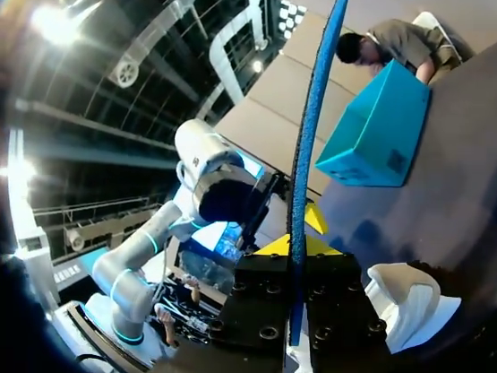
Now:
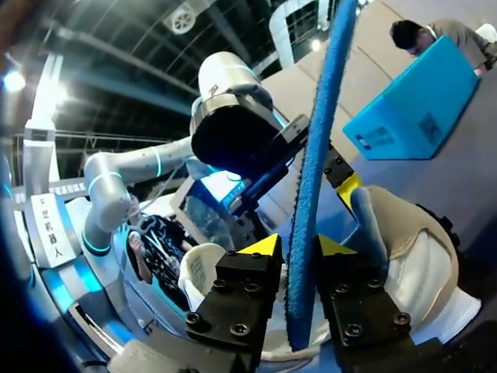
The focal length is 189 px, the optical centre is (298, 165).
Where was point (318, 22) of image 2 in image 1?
[255, 43]
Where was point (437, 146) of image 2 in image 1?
[405, 173]
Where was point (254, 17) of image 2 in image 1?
[194, 53]
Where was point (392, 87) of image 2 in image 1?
[360, 139]
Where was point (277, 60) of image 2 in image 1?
[223, 91]
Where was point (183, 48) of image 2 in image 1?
[132, 101]
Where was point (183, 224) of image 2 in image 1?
[183, 279]
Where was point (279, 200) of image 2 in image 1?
[267, 231]
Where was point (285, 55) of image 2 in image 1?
[230, 83]
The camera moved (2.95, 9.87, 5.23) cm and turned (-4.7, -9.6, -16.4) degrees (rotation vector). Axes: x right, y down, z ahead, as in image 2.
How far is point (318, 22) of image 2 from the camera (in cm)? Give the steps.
Same point in image 1: (255, 43)
Lens distortion: too large to triangulate
Depth ≈ 468.6 cm
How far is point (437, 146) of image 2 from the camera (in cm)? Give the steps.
Same point in image 1: (405, 173)
Lens distortion: too large to triangulate
Depth ≈ 27.2 cm
